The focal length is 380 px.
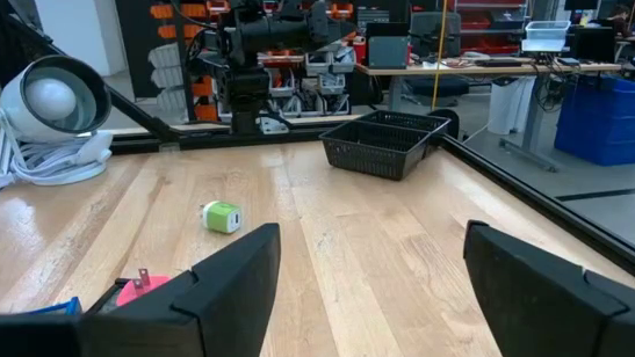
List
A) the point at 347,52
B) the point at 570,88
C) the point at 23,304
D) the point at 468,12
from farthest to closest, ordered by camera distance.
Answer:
the point at 468,12, the point at 570,88, the point at 347,52, the point at 23,304

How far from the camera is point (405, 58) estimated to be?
226.0cm

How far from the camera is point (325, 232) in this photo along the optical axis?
0.436 meters

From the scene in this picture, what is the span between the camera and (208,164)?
0.651m

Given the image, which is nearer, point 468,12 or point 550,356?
point 550,356

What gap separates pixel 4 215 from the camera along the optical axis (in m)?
0.494

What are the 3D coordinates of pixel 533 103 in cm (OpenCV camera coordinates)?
(169.6, -58.7, 283.8)

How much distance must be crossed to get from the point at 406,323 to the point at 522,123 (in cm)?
378.0

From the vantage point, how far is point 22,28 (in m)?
0.599

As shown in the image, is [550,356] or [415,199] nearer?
[550,356]

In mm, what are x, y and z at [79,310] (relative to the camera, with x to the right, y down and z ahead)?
(-195, 108, 315)

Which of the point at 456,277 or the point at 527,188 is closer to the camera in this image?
the point at 456,277

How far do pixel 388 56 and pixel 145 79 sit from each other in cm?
326.4

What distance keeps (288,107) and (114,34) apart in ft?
12.113

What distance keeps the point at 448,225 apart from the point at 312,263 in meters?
0.176

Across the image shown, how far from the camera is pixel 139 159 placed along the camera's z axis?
26.90 inches

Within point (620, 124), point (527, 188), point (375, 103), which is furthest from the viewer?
point (375, 103)

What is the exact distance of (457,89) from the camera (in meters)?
3.039

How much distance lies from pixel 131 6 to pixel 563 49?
13.662ft

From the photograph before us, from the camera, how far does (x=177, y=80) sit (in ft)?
8.608

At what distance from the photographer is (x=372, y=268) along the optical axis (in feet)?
1.218

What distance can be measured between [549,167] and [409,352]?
3.027 meters

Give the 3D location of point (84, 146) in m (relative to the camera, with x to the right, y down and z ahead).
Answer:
(-0.358, -0.049, 0.589)
